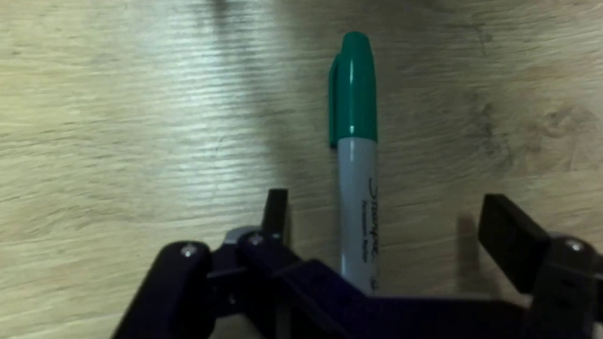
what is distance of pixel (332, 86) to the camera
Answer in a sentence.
The camera is 0.186 meters from pixel (332, 86).
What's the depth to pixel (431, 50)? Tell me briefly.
0.202 meters, roughly.
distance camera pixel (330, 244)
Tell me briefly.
Around 0.178 meters.
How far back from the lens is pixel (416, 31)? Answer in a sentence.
It's about 0.203 meters away.
